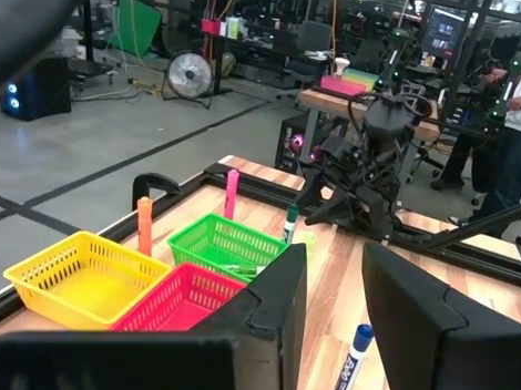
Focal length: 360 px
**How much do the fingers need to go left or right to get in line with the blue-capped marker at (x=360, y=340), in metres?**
Right: 0.044 metres

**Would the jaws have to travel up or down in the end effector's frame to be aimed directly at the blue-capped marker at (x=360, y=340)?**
Down

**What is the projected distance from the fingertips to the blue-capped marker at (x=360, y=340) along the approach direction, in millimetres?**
185 millimetres

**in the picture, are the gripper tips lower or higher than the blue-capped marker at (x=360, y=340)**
Higher

